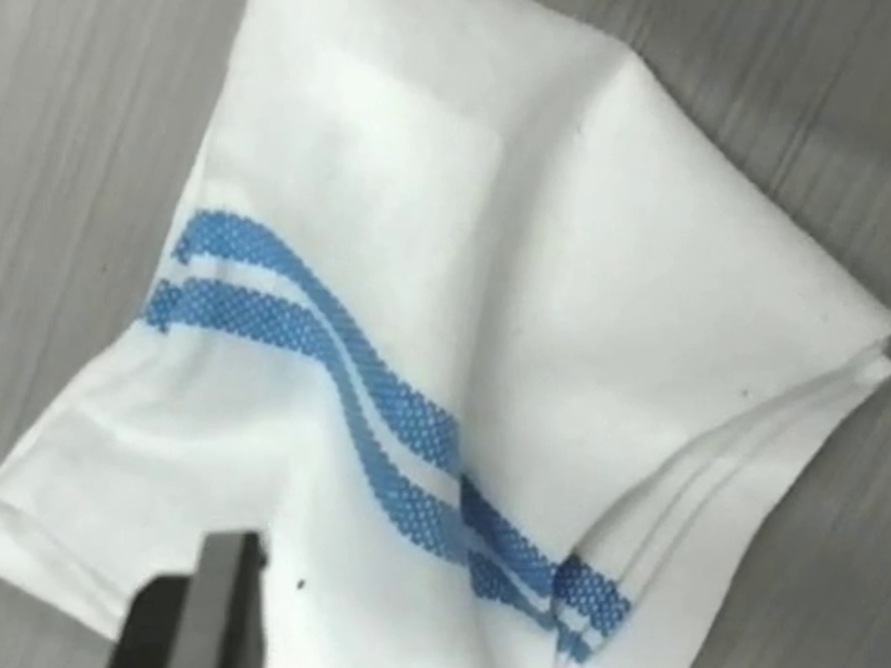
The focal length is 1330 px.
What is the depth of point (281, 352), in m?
0.263
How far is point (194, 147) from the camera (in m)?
0.268
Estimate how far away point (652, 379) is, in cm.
26.0
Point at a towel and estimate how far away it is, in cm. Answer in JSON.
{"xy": [493, 362], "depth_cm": 26.3}
